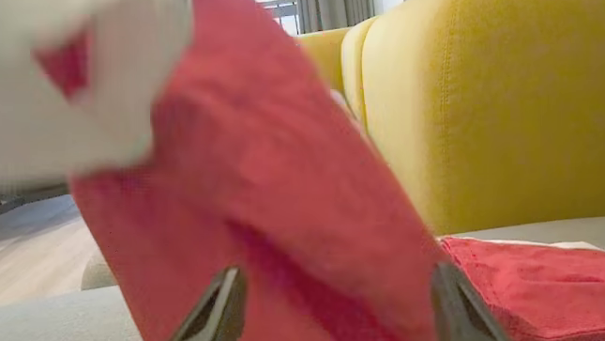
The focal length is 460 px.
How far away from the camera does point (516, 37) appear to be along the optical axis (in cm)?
59.4

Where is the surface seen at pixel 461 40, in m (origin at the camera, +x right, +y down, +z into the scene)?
(0.205, -0.165, 0.610)

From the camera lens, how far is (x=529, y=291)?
0.287m

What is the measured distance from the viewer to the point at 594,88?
0.595 m

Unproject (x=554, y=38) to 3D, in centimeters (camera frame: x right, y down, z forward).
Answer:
(31.7, -16.5, 58.8)

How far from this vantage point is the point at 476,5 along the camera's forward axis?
0.604 meters

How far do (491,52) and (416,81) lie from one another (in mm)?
121

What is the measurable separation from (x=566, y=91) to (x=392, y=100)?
1.291ft

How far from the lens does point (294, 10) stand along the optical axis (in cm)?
396.6

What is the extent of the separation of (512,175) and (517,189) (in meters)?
0.022

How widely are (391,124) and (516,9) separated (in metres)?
0.426

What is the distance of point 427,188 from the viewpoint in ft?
2.289

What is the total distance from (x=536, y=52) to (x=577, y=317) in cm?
42.5

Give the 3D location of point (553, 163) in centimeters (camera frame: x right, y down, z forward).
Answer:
(34.6, -1.0, 62.4)

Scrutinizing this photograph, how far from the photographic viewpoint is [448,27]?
621 millimetres

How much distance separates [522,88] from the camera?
0.605 meters

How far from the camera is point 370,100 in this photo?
1.438m
